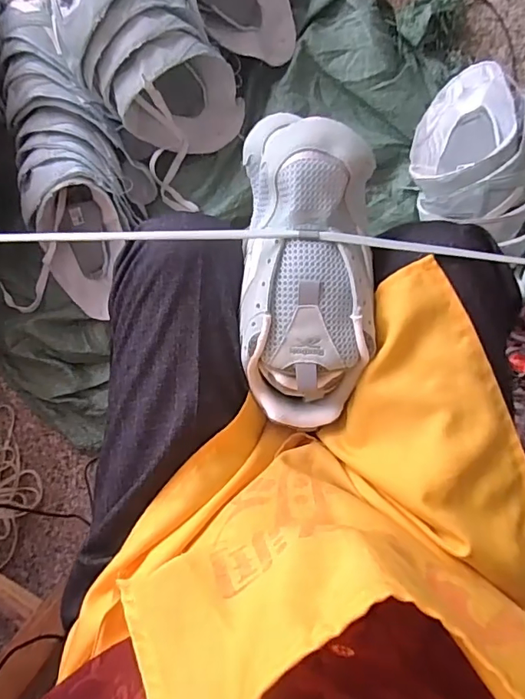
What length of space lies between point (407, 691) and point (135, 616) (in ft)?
0.452

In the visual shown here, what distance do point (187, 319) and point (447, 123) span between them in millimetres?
601

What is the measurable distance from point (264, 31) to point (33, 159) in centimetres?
42.9

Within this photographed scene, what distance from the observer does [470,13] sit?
0.775 meters

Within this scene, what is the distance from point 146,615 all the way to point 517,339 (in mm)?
680

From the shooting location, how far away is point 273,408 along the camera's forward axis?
407mm

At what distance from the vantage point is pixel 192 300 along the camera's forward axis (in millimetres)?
391

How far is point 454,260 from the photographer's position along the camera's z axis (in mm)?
374

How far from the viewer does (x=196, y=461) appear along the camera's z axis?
0.389 metres

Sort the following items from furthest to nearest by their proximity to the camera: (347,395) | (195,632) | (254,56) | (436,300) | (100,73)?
(254,56)
(100,73)
(347,395)
(436,300)
(195,632)

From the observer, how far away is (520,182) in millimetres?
643

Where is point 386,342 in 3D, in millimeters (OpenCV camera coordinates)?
(94, -6, 378)

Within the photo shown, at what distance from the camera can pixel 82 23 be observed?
1.924 feet

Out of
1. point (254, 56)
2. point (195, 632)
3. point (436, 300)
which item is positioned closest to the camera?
point (195, 632)

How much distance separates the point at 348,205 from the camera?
0.385 metres

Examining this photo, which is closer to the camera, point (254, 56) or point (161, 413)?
point (161, 413)

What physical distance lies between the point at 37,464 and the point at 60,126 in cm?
56.0

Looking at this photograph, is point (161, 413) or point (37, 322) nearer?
point (161, 413)

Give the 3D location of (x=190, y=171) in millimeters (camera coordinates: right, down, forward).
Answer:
(-122, -302, 797)

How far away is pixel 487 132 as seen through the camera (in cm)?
70.7

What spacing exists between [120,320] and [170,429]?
108 mm

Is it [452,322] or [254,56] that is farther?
[254,56]

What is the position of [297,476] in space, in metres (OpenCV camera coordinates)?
(0.026, 0.097, 0.386)
